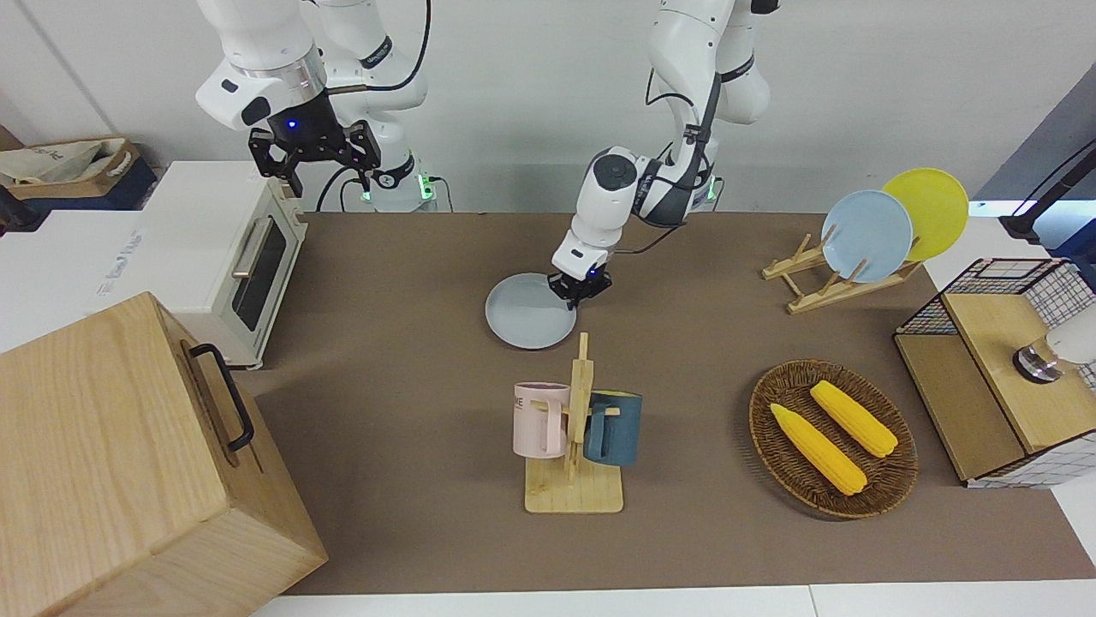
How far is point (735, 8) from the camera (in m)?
0.87
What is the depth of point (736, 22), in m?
0.98
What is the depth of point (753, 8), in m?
0.85
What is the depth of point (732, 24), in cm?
98.7
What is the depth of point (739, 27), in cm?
99.2
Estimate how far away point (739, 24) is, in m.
0.99
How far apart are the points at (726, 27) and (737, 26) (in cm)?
2.0
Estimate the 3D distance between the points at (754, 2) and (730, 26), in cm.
16.0
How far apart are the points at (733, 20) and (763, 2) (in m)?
0.15
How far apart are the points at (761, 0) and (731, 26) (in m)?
0.16
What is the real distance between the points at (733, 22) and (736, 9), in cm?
13.0
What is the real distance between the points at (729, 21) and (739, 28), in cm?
2.7
